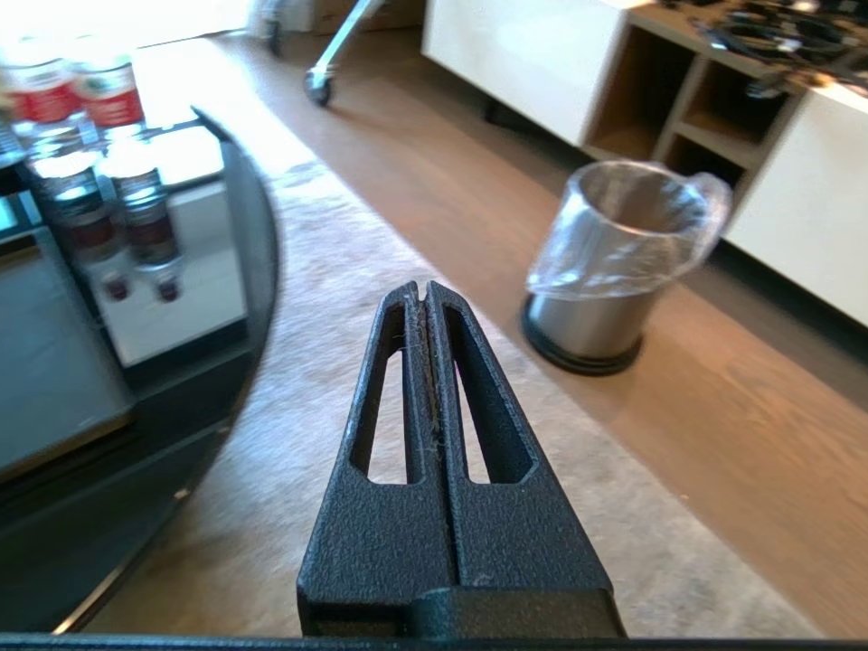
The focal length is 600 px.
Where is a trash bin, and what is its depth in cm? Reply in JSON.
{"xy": [593, 292], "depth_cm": 86.2}
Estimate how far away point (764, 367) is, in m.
1.070
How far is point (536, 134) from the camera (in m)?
1.624
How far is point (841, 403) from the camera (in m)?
1.024
